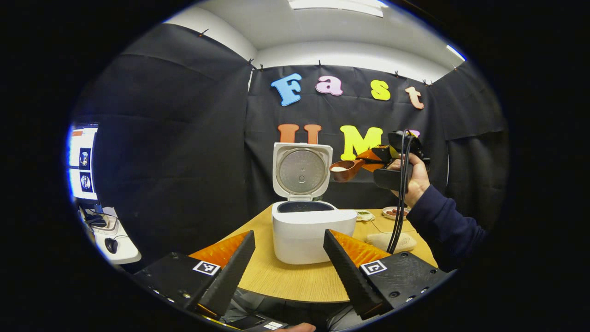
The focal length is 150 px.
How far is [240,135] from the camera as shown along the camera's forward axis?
0.96 m

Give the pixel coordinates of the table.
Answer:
(295, 283)

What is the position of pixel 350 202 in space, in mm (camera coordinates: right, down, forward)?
(382, 264, 928)

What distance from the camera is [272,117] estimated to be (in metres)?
1.00

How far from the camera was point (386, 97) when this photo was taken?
35.47 inches

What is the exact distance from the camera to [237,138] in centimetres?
93.2

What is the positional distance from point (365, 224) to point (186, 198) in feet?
3.00

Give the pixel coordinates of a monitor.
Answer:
(82,159)

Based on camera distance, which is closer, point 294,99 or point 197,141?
point 197,141

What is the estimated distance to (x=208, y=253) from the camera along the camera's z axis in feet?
0.27

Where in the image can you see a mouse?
[111, 245]

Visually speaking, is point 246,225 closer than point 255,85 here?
Yes

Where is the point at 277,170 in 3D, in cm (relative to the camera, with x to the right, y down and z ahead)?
(-6.0, 1.0, 52.5)

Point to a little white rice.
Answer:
[339,168]

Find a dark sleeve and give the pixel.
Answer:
(442, 221)

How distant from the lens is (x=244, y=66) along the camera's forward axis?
2.921 feet

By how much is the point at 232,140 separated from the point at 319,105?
2.213 feet

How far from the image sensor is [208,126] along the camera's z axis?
733mm

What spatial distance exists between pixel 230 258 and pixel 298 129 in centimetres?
98.4

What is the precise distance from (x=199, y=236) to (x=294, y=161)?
761 mm

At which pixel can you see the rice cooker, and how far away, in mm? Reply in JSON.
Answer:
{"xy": [306, 233], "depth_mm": 289}

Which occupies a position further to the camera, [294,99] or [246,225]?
[294,99]

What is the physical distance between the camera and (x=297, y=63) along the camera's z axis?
1013 mm
